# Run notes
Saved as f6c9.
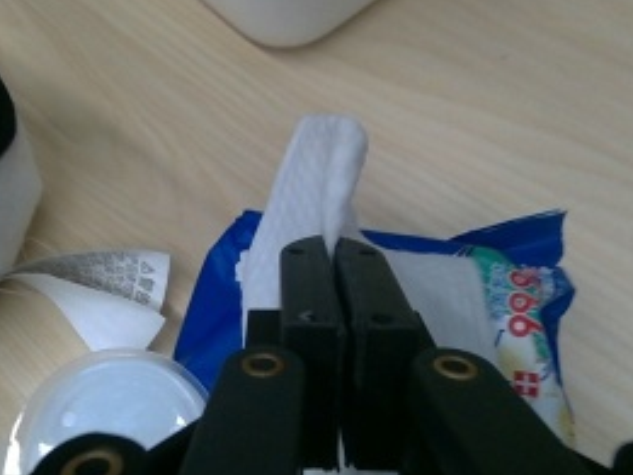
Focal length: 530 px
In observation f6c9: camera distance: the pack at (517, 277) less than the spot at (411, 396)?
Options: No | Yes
No

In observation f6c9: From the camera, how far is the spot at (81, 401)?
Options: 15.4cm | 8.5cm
15.4cm

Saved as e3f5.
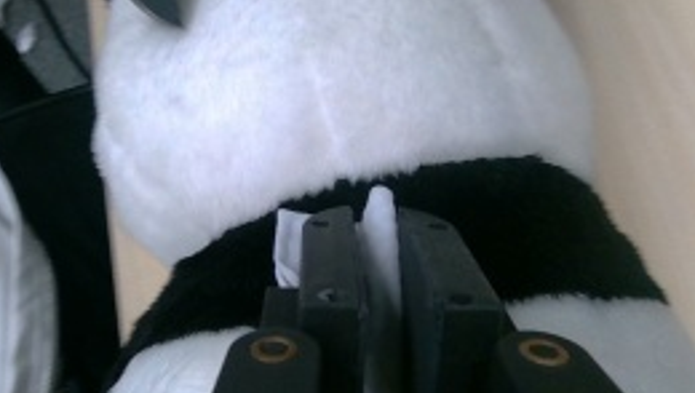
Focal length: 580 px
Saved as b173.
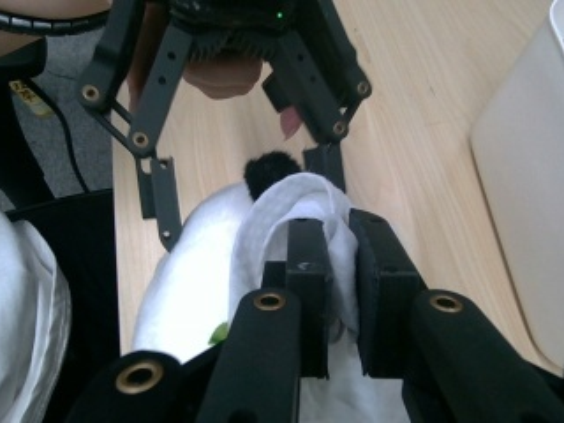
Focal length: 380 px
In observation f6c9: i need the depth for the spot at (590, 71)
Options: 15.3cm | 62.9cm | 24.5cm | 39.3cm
24.5cm

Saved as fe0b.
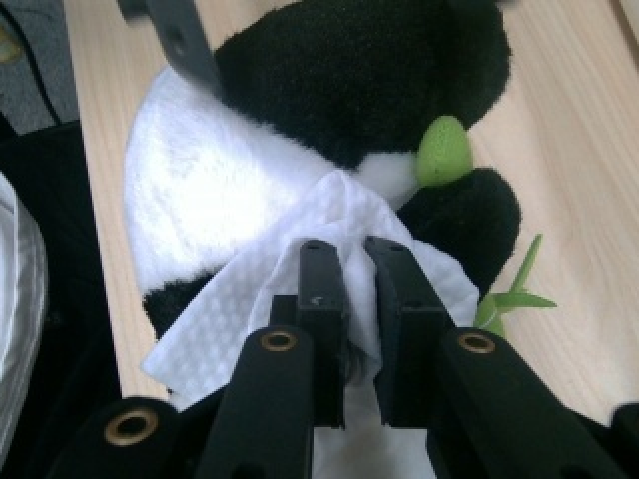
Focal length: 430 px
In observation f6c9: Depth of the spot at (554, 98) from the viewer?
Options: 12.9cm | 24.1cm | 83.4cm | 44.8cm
24.1cm

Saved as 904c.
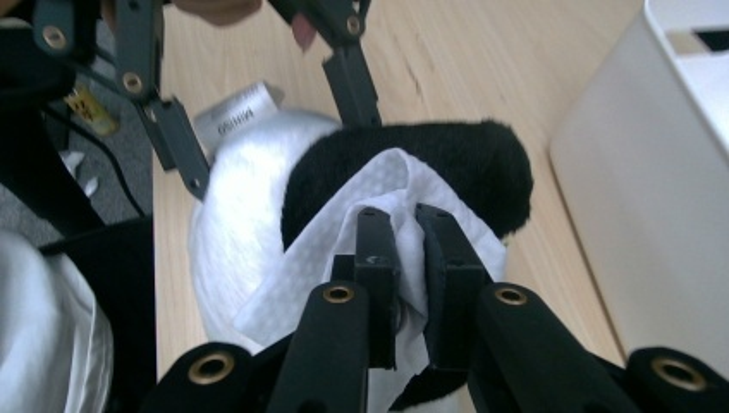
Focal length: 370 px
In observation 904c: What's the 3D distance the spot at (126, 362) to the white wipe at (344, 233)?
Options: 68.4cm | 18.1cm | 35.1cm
35.1cm

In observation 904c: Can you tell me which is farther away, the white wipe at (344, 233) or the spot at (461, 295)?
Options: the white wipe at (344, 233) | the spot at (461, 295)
the white wipe at (344, 233)

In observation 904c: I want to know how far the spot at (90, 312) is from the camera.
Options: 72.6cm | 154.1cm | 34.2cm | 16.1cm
34.2cm

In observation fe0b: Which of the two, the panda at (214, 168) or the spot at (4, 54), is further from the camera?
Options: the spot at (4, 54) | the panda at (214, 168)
the spot at (4, 54)

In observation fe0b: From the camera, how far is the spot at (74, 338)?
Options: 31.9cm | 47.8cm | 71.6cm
31.9cm

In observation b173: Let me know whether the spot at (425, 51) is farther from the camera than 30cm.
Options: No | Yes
Yes

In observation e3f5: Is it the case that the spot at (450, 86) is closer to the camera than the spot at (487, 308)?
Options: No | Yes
No

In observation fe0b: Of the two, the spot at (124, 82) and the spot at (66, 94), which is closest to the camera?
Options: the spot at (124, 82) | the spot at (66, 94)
the spot at (124, 82)

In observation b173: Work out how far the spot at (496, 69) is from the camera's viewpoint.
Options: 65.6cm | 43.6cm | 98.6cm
43.6cm

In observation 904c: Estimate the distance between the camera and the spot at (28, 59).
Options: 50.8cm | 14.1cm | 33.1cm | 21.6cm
33.1cm

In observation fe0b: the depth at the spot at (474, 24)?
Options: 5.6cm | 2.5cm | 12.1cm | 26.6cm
12.1cm

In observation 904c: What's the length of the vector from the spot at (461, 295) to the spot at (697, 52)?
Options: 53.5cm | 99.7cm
53.5cm

